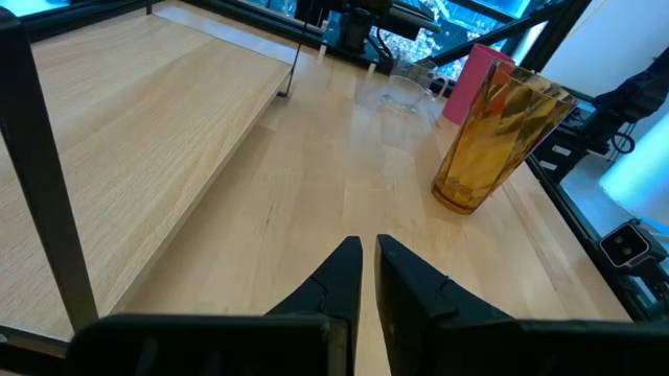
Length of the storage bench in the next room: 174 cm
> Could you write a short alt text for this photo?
A robot gripper's view of a light wooden tabletop with cups on it and a wooden shelf to the left.
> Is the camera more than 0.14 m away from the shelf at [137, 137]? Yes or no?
yes
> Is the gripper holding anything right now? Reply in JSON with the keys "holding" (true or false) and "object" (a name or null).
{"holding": false, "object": null}
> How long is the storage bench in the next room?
The storage bench in the next room is 174 cm long.
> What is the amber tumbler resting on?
The amber tumbler is on the light wooden tabletop.
